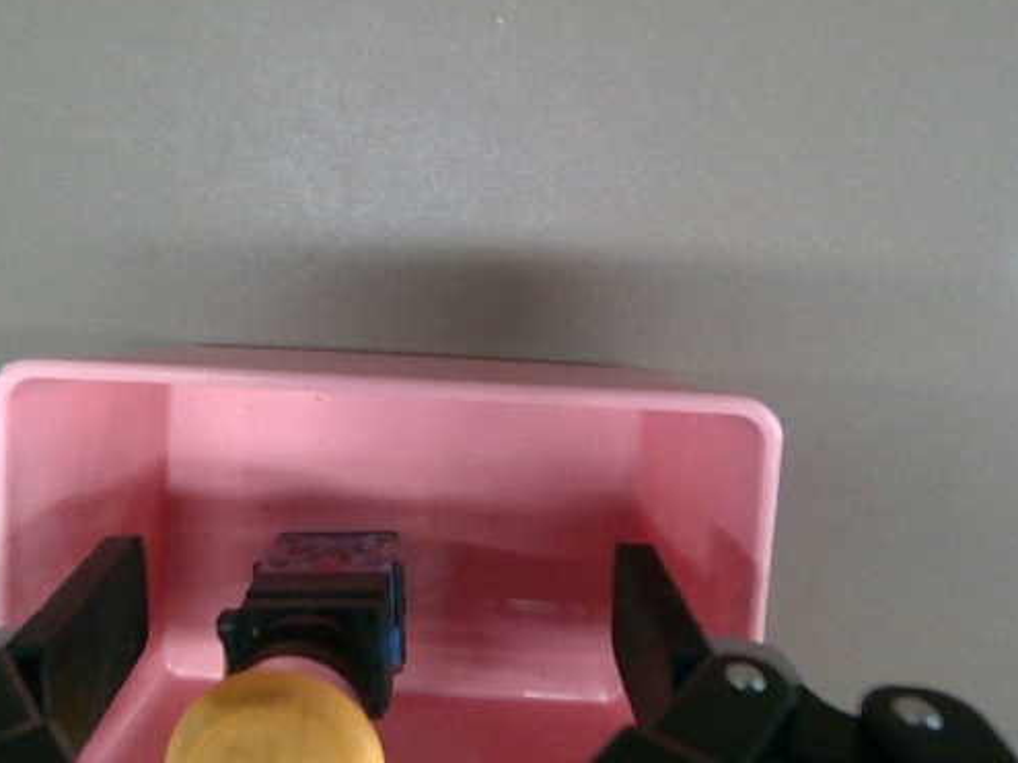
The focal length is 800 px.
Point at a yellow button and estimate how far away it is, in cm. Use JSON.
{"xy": [291, 698], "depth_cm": 13.7}
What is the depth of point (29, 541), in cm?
15.5
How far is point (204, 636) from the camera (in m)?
0.219
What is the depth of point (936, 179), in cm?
21.0
